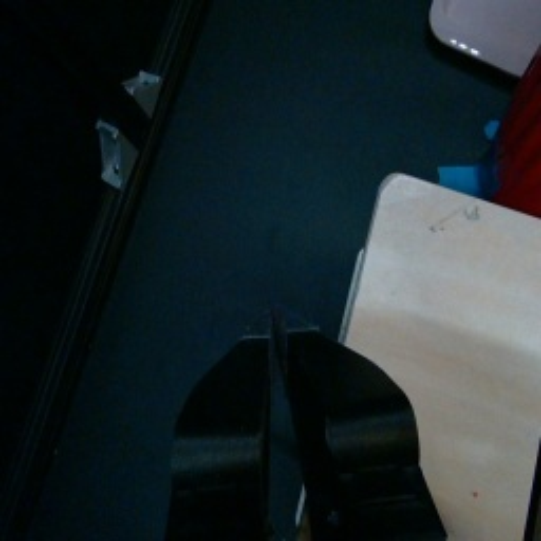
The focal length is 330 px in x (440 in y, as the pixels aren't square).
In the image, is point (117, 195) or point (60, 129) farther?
point (117, 195)

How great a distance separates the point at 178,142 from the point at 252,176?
89 mm

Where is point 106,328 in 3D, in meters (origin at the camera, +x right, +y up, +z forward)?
(-0.172, -0.045, 0.346)

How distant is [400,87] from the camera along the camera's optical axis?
32.8 centimetres

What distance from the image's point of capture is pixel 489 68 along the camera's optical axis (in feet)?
1.040

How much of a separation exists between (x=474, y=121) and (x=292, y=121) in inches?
6.88

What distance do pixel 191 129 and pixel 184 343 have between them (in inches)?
6.76

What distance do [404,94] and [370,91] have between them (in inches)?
1.29

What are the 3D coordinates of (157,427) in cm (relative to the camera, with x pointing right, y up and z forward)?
(-11.2, -11.6, 32.6)

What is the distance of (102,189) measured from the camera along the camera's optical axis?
33.2 cm

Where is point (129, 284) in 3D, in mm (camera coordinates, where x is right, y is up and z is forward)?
(-148, -10, 348)

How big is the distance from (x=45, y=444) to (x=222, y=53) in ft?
1.166

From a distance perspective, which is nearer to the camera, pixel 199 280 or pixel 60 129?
pixel 60 129

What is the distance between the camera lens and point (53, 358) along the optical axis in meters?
0.322

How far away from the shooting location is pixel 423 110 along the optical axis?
322 millimetres

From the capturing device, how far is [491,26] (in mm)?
318

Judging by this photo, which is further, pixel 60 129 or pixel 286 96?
pixel 286 96

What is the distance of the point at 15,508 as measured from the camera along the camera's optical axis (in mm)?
312

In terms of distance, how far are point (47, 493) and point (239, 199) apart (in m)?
0.299

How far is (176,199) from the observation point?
1.153 feet

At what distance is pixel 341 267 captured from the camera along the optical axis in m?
0.316
